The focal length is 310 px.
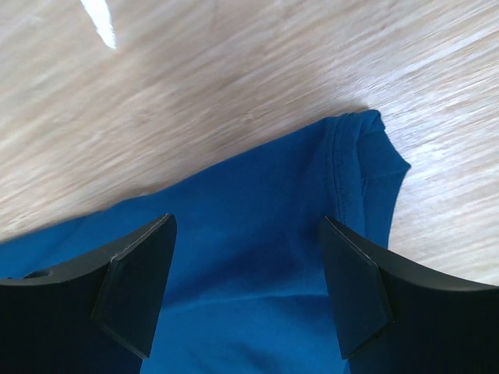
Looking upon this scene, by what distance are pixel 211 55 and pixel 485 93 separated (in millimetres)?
129

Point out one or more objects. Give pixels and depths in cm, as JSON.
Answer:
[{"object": "small white scrap", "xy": [98, 19], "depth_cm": 15.0}]

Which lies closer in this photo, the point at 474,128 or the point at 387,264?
the point at 387,264

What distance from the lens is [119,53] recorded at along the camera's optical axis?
15.4 cm

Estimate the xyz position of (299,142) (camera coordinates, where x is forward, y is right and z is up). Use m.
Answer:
(0.152, 0.024, 0.022)

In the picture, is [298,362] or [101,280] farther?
[298,362]

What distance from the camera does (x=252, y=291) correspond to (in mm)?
177

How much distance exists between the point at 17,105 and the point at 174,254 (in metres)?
0.124

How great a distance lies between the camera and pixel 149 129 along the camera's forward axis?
0.166 metres

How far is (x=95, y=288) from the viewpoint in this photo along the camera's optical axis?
0.075 metres

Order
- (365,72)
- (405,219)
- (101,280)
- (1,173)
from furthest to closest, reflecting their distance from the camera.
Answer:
1. (1,173)
2. (405,219)
3. (365,72)
4. (101,280)

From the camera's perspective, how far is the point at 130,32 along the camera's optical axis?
15.0cm

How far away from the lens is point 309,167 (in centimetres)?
15.3

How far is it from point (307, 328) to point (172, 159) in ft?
0.417

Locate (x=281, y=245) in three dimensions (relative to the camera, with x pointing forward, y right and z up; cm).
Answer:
(17.0, 1.7, -3.3)

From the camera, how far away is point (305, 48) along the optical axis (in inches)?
5.58

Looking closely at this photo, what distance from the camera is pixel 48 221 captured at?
196mm

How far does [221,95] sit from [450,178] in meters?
0.122
